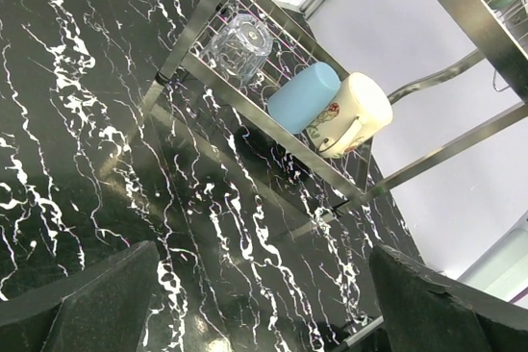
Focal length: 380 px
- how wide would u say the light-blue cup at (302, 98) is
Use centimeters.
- About 6.6 cm.
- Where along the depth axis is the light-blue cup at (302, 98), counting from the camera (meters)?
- About 0.568 m.
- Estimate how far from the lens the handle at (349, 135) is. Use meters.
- About 0.573 m.
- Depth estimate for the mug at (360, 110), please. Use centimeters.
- About 57.9 cm.
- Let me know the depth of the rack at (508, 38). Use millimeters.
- About 405 mm.
